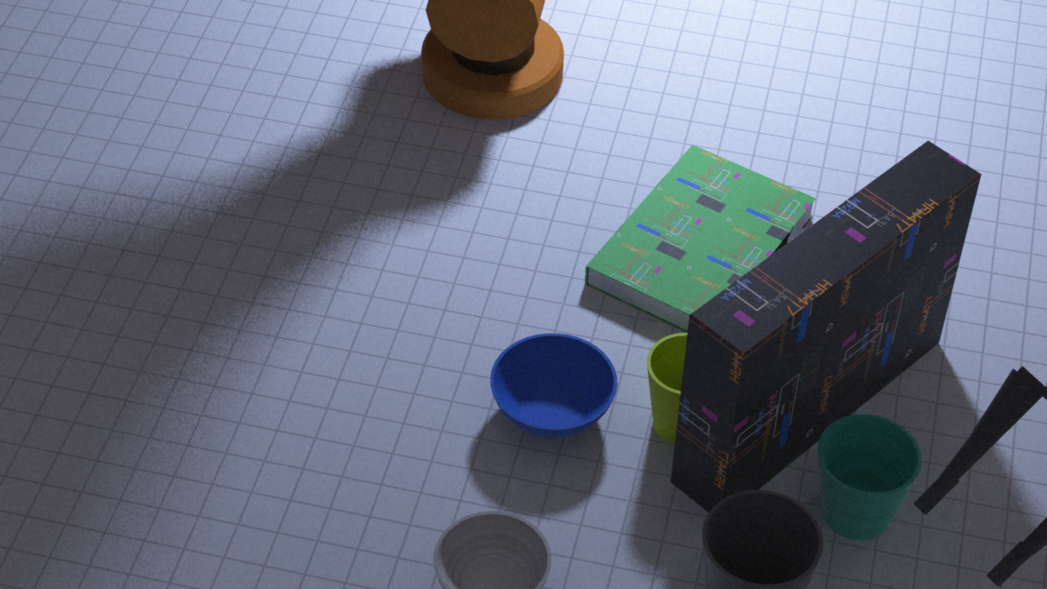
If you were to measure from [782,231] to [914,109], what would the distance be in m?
0.25

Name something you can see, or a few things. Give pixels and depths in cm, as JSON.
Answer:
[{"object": "bowl", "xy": [553, 384], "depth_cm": 173.4}, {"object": "book", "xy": [696, 236], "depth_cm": 183.2}]

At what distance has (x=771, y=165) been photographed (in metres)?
1.93

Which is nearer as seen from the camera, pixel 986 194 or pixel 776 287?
pixel 776 287

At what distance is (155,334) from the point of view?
1771mm

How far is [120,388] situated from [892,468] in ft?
2.15

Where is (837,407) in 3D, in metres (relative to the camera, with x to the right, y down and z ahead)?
(0.263, 0.095, 1.689)

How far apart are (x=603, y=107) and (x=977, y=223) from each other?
0.38m

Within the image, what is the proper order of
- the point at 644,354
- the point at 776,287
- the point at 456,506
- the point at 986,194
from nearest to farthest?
the point at 776,287 < the point at 456,506 < the point at 644,354 < the point at 986,194

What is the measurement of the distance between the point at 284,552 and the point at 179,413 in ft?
0.57

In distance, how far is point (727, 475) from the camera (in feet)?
5.25

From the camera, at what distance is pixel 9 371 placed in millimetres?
1739

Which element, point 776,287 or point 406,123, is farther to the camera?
point 406,123

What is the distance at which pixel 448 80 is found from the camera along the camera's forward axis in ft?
6.42

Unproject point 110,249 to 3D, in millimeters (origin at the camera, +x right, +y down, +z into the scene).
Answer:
(-377, -41, 1842)

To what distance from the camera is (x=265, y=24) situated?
81.31 inches

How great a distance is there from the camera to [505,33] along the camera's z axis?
1.90 meters

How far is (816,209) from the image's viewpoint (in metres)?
1.89
